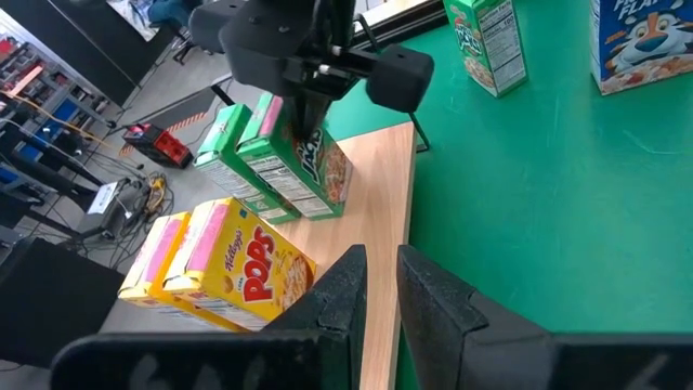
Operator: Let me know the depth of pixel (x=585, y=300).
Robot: 258 millimeters
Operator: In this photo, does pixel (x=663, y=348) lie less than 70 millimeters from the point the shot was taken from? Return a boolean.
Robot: true
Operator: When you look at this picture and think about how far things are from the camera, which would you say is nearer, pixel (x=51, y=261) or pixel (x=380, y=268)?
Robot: pixel (x=380, y=268)
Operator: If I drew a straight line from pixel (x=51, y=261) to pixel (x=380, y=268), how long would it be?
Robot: 2321 millimeters
